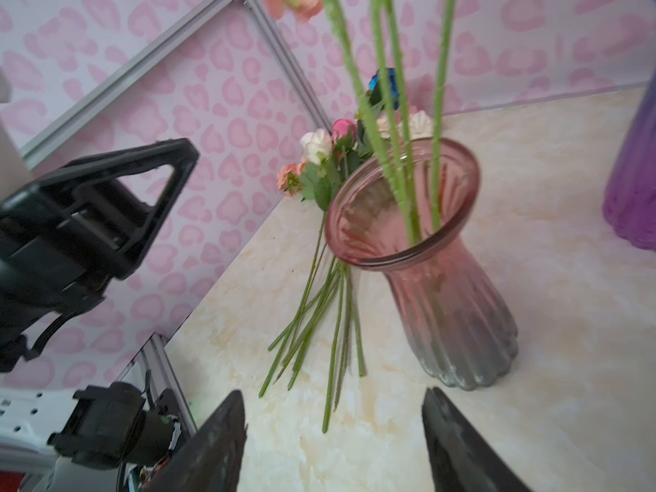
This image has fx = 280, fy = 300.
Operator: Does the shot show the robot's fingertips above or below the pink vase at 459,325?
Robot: The robot's fingertips appear below the pink vase at 459,325 in the shot.
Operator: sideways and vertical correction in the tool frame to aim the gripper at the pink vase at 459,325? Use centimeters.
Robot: Move the gripper 10.0cm to the right and 5.9cm down.
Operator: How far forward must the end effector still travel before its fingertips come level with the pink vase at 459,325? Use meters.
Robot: About 0.102m along the axis.
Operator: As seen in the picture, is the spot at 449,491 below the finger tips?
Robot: Yes.
